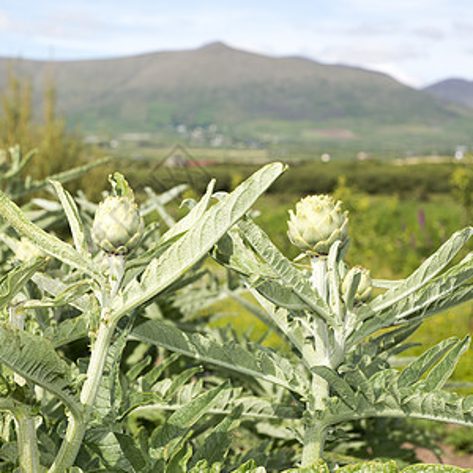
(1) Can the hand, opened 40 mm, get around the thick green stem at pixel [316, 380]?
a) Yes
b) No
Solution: a
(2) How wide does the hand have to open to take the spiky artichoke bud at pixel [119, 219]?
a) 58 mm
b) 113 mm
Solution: a
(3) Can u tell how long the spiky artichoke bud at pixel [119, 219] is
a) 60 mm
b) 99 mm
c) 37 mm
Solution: b
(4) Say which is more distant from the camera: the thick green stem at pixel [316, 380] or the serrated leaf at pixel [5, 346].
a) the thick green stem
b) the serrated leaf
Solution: a
